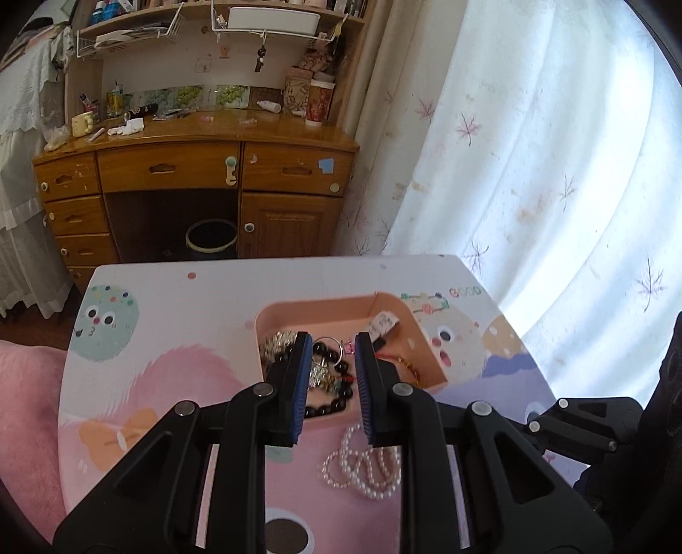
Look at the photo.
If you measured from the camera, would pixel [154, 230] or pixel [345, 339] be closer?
Pixel [345, 339].

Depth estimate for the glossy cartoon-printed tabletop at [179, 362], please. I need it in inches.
About 9.1 inches.

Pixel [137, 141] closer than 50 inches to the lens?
Yes.

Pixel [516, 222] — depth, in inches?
About 14.2 inches.

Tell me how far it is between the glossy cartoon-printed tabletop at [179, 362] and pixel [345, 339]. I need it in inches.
About 7.7 inches.

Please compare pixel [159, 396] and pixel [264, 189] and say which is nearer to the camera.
Pixel [159, 396].

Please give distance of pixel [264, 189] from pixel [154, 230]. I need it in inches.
About 27.3 inches.

